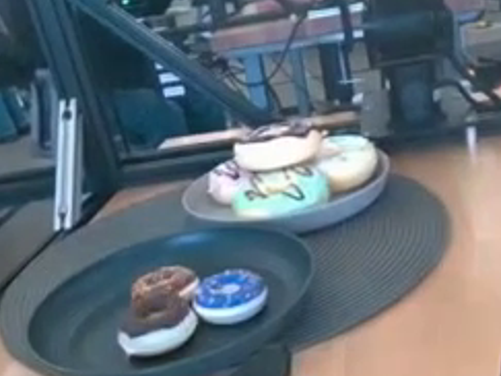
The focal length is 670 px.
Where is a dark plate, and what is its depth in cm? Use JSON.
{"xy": [67, 302], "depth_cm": 46.9}
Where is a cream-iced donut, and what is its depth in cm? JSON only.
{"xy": [345, 162], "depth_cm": 60.8}
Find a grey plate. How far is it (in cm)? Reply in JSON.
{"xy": [355, 201], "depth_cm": 55.9}
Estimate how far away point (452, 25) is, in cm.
66.9
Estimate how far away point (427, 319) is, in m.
0.416
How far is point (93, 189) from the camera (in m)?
0.755
